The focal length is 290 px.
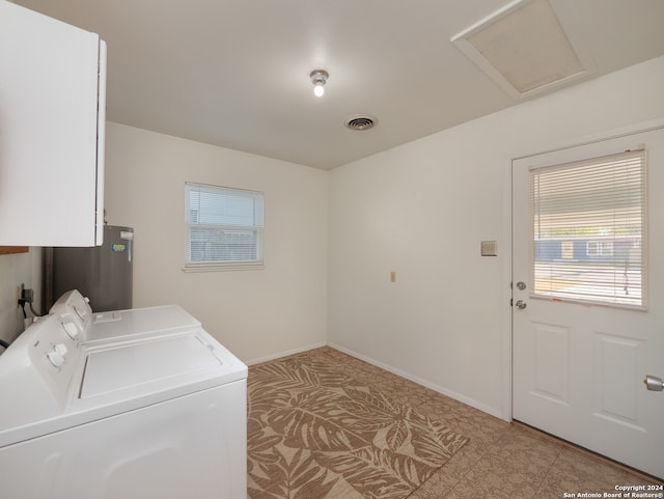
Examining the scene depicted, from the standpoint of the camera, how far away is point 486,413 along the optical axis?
2.43m

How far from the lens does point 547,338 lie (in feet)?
7.03

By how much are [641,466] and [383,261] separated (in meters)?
2.35

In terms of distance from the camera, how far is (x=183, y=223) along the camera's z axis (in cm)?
300

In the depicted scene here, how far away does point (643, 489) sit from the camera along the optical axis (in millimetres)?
1660

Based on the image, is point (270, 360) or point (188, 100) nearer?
point (188, 100)

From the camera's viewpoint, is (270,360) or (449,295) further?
(270,360)

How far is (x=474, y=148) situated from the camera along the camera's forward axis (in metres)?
2.54

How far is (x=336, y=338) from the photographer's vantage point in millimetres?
3979

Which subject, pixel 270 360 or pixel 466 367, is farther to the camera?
pixel 270 360

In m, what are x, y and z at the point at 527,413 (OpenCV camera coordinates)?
(1.49, 1.24, 2.23)

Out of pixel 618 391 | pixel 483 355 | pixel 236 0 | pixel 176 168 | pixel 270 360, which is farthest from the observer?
pixel 270 360

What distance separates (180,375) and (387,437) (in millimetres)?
1647

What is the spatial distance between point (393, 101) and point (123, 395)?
2.34 m

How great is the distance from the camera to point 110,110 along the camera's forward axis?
2.37 meters

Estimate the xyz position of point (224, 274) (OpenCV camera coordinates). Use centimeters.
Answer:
(-119, 28, 326)

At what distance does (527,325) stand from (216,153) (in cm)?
334

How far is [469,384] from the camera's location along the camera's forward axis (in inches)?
101

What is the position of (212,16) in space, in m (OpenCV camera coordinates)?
(-0.59, -1.15, 1.44)

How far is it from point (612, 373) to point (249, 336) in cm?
315

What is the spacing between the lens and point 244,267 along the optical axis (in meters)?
3.39

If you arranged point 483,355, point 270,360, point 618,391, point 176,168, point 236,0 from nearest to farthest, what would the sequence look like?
point 236,0, point 618,391, point 483,355, point 176,168, point 270,360

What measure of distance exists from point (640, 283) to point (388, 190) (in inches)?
84.6
